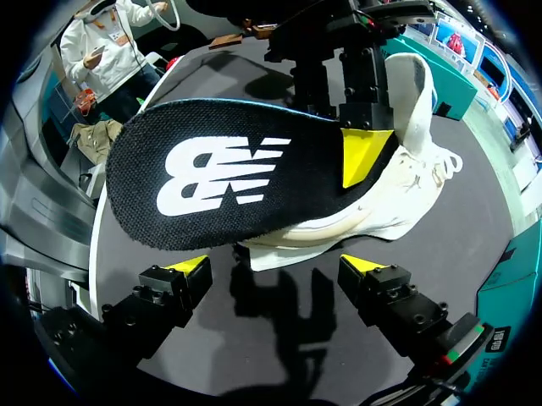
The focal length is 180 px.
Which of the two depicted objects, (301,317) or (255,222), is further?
(301,317)

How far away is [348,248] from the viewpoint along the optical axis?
6.75 inches

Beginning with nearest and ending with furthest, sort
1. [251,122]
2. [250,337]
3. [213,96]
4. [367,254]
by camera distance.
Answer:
[251,122] → [250,337] → [367,254] → [213,96]

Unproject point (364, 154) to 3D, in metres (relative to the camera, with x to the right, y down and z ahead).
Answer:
(0.049, -0.022, 0.087)

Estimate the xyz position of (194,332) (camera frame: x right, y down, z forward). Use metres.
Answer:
(-0.086, 0.148, 0.135)

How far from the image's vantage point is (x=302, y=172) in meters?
0.09

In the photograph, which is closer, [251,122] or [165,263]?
[251,122]

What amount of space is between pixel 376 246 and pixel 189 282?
18.2 cm

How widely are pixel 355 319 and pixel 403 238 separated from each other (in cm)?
10.9

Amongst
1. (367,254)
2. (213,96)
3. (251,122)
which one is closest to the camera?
(251,122)

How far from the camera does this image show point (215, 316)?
0.14m

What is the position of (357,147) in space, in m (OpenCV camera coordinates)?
(0.045, -0.026, 0.088)

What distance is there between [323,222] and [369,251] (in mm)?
96

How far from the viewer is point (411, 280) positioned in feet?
0.48

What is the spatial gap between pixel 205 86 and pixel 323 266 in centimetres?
42.7

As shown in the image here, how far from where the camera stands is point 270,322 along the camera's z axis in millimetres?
141

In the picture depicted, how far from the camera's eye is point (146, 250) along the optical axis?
0.585 feet

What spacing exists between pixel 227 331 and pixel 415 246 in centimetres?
23.3

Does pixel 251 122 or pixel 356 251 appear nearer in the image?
pixel 251 122

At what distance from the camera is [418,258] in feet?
0.51

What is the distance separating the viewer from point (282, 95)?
296 mm

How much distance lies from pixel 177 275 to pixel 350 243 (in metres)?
0.17

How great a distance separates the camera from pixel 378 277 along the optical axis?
6.4 cm
